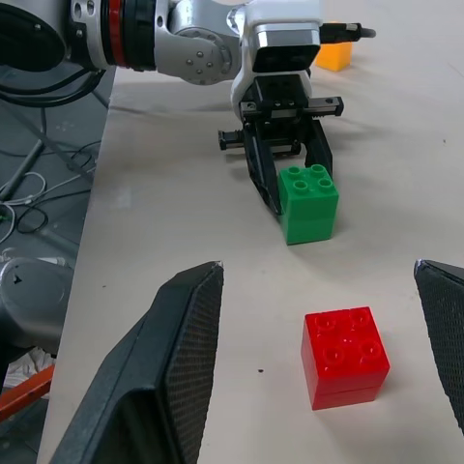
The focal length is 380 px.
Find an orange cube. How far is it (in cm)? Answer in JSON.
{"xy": [333, 55], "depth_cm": 40.7}
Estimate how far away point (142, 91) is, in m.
0.377
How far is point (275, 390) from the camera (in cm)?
17.6
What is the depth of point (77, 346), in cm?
18.9
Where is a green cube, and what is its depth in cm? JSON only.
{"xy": [308, 192], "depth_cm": 21.8}
